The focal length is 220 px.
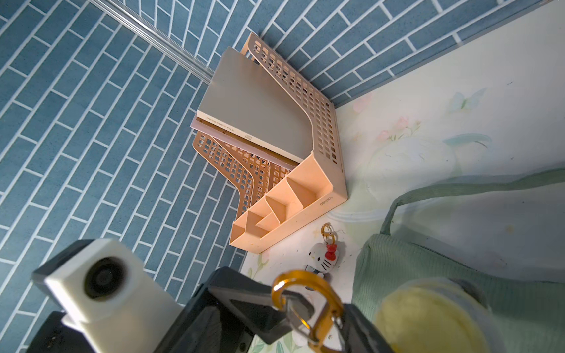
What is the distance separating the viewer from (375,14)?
43.0 centimetres

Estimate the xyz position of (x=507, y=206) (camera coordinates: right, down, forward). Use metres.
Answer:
(0.246, 0.031, 0.254)

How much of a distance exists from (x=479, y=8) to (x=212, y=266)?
82.4 cm

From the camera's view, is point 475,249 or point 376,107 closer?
point 475,249

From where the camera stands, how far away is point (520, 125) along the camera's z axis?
28.1 cm

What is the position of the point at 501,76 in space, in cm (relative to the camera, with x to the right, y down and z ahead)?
(29.9, -12.8, 32.5)

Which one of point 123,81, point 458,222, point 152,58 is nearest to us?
point 458,222

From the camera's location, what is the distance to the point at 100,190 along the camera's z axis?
1.873 ft

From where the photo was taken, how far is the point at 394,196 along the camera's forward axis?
369mm

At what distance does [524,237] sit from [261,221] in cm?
44.5

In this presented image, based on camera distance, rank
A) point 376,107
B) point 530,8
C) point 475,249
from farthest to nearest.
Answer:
point 376,107, point 530,8, point 475,249

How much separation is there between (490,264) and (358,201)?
20.1cm

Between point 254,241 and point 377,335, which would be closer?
point 377,335

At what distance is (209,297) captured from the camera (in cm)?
13.3

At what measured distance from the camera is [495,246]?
0.246 metres

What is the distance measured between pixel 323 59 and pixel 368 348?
0.578 m

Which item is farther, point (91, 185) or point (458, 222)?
point (91, 185)

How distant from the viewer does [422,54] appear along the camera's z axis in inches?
18.23

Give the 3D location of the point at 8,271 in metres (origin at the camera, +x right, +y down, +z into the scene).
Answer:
(-0.615, 0.197, 0.465)

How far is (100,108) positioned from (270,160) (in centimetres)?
50.0

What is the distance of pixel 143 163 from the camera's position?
63.2cm

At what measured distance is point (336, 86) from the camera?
60.7 centimetres

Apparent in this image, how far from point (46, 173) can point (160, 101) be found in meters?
0.324
